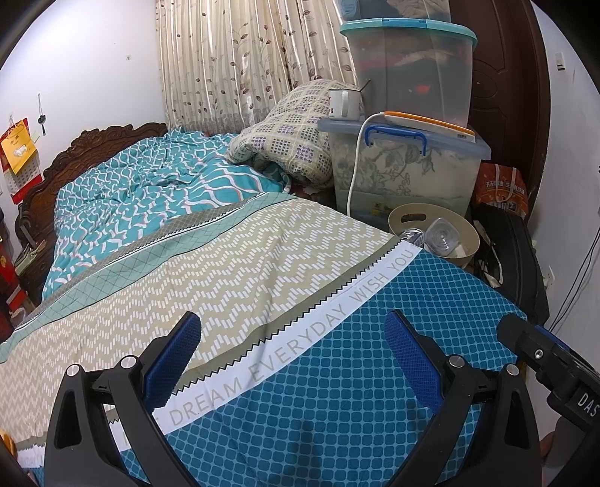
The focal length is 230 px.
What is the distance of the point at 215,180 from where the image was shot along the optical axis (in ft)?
2.395

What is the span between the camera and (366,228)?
0.436 m

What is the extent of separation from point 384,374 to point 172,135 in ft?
7.886

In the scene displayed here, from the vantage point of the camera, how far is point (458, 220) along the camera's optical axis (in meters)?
0.449

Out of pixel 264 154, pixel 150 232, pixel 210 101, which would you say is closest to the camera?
pixel 150 232

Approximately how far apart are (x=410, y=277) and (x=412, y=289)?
0.98 inches

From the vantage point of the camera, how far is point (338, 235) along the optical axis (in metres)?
0.430

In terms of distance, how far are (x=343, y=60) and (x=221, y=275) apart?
4.018 feet

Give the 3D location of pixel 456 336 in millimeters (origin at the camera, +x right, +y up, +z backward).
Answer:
(201, -104, -218)

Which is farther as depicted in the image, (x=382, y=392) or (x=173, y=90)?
(x=173, y=90)

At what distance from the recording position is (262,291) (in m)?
0.321

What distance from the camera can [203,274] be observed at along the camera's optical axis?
0.385 metres

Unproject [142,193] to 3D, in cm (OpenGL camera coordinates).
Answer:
(-72.1, 27.9, -90.0)

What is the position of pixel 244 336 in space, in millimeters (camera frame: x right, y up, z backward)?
(-61, -105, -267)

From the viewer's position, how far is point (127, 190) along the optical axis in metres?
1.028

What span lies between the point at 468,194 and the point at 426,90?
28.5 cm

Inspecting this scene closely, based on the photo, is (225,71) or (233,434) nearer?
(233,434)

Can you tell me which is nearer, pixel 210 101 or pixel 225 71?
pixel 225 71

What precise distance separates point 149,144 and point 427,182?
2.151m

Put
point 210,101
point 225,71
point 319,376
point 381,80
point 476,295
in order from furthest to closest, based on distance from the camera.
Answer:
point 210,101 > point 225,71 > point 381,80 > point 476,295 > point 319,376

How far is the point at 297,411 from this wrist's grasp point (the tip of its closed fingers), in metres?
0.133

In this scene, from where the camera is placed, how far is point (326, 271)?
13.72 inches

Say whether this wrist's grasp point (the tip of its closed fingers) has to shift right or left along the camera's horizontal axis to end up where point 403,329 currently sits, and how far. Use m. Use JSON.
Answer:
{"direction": "right", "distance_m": 0.046}

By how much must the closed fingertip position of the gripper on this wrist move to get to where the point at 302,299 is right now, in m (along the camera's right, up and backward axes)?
(0.012, -0.031, -0.179)

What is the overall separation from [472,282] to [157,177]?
1.290 metres

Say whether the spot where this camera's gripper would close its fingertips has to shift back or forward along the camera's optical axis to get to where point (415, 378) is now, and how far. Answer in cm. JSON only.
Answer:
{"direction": "back", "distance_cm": 6.1}

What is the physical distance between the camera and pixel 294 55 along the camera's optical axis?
96.2 cm
